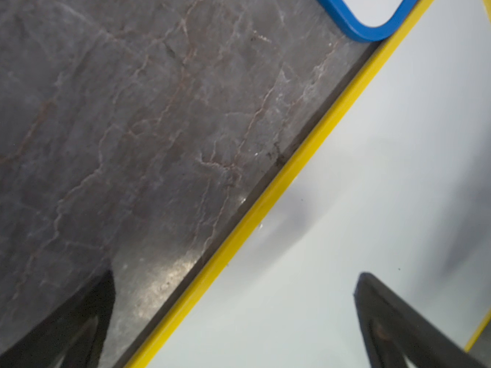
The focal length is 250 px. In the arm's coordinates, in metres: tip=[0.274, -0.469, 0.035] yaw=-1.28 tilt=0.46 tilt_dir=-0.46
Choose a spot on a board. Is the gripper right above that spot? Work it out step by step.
Board: pixel (386, 180)
Where the gripper would land: (217, 268)
Gap right in the image ≈ 0.090 m
Gap up in the image ≈ 0.031 m
Image right, in the arm's axes = (cos(yaw), sin(yaw)) = (cos(-1.28), sin(-1.28)) = (0.287, -0.958)
Image up, in the arm's axes = (-sin(yaw), cos(yaw)) = (0.958, 0.287)
Move = gap right * image right + gap up * image up = 0.090 * (0.287, -0.958) + 0.031 * (0.958, 0.287) = (0.056, -0.077) m
New position = tip + move = (0.274, -0.469) + (0.056, -0.077) = (0.330, -0.546) m
Distance to move = sqrt(0.056^2 + (-0.077)^2) = 0.095 m
Lined up (within 0.02 m)? 0.095 >= 0.02, so no
